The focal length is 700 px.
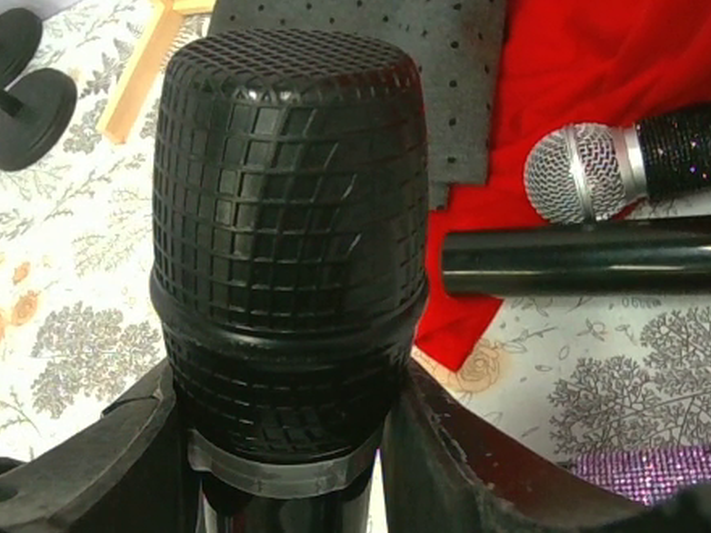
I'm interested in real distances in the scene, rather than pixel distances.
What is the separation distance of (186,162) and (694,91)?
0.930 feet

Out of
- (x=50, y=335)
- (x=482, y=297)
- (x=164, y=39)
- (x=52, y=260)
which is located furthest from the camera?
(x=164, y=39)

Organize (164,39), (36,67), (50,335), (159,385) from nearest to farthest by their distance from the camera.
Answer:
(159,385) → (50,335) → (164,39) → (36,67)

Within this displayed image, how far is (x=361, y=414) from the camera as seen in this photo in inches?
4.39

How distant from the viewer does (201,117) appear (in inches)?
3.51

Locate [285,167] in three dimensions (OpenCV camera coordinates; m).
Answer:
(-0.009, -0.012, 0.088)

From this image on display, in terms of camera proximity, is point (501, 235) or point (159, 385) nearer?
point (159, 385)

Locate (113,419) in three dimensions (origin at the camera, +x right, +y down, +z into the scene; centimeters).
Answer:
(-3.5, 2.2, 9.9)

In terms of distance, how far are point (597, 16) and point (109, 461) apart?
1.242 feet

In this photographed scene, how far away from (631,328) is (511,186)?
97 mm

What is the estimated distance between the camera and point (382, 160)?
0.09 m

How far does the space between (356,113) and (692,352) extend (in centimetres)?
28.5

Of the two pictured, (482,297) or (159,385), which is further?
(482,297)

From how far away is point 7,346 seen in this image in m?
0.53

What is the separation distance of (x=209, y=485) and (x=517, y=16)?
14.69 inches

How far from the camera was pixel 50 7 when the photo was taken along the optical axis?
0.74m

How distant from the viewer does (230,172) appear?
0.292 feet

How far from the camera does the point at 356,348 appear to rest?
0.330ft

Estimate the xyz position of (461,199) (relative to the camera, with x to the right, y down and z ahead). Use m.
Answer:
(0.058, -0.037, 0.397)

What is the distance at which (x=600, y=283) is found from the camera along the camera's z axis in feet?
1.05

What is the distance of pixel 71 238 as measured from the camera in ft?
1.81

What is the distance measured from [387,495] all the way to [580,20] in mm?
344

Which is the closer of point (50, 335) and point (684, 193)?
point (684, 193)
